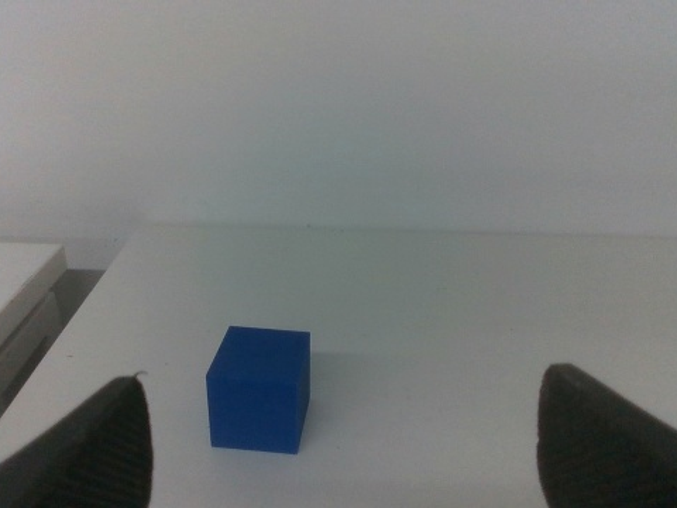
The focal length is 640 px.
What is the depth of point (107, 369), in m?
0.435
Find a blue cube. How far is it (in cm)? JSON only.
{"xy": [258, 388], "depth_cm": 34.3}
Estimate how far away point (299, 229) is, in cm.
64.7
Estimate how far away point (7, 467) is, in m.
0.085
